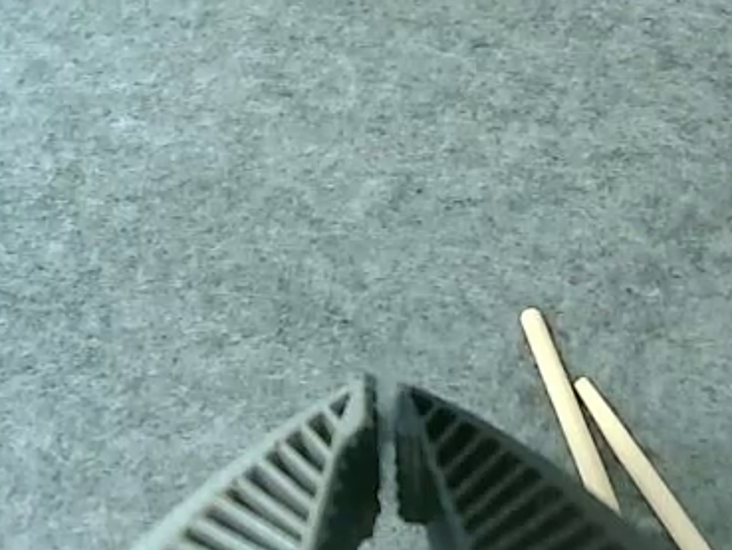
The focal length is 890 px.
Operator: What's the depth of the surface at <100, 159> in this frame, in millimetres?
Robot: 279
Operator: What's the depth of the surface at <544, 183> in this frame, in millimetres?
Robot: 250
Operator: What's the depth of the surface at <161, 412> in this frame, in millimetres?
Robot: 234
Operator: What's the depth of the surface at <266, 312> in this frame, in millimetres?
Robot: 244
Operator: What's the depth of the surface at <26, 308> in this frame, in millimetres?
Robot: 256
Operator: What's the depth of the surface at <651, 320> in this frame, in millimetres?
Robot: 225
